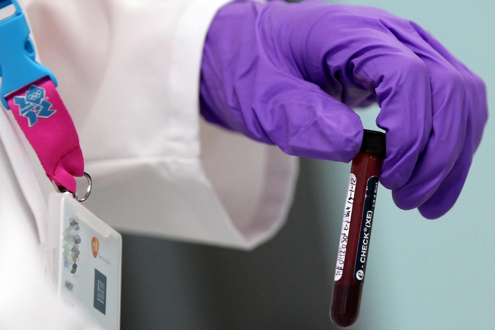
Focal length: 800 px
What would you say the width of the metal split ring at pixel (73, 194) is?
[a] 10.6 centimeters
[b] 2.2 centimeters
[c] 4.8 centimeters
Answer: [b] 2.2 centimeters
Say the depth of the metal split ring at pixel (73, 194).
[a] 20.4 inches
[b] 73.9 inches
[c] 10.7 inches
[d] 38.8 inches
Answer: [a] 20.4 inches
